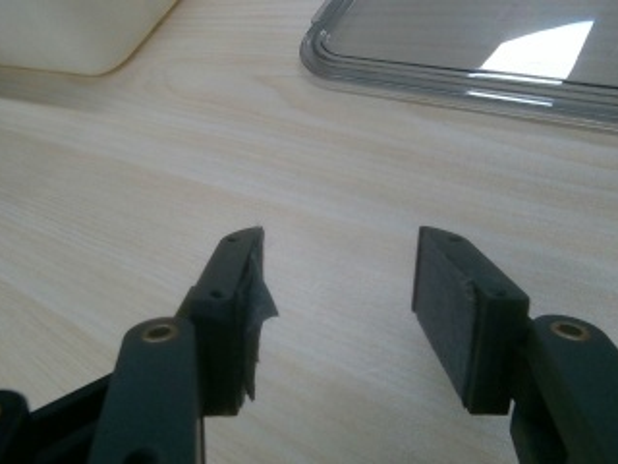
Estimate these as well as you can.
The 3D distance between the tray @ (x=433, y=66) and the point at (x=138, y=217) comes to fifteen centimetres.
Of the point at (x=425, y=348) and the point at (x=138, y=217), the one farther from the camera is the point at (x=138, y=217).
Depth comparison of the point at (x=20, y=308) and the point at (x=333, y=350): the farther is the point at (x=20, y=308).
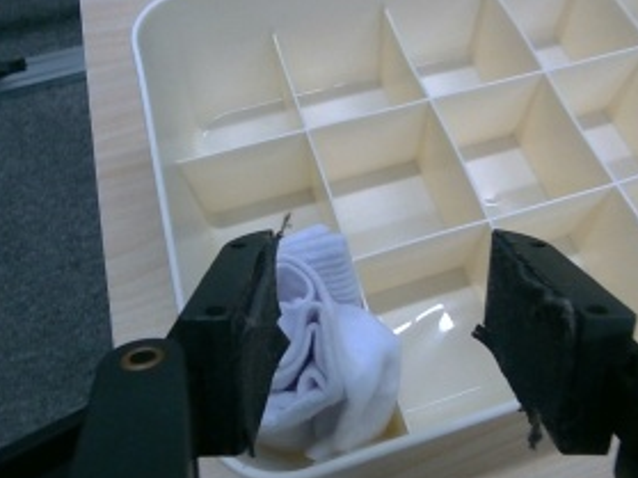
The 3D distance between the divided box @ (x=497, y=154) and the rolled white sock @ (x=335, y=346) comes to seventeen centimetres.
Of the point at (x=351, y=209) and the rolled white sock @ (x=335, y=346), the one farther from the camera is the point at (x=351, y=209).
Depth comparison of the divided box @ (x=497, y=154) and the point at (x=206, y=303): the farther is the divided box @ (x=497, y=154).
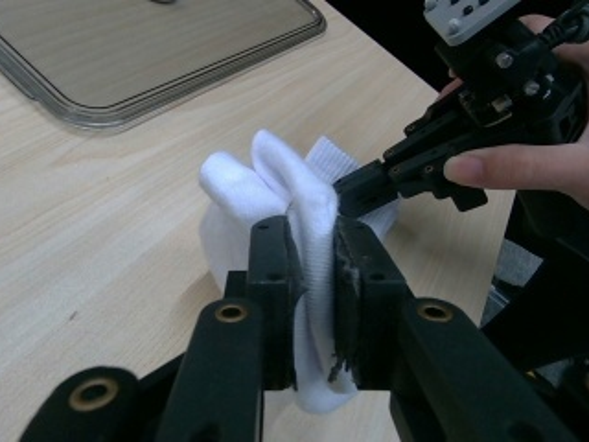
The 3D distance between the point at (x=32, y=181) and the sock @ (x=273, y=175) comes to fourteen centimetres.
Of the sock @ (x=273, y=175) and the point at (x=157, y=221), the one farther from the camera is the point at (x=157, y=221).
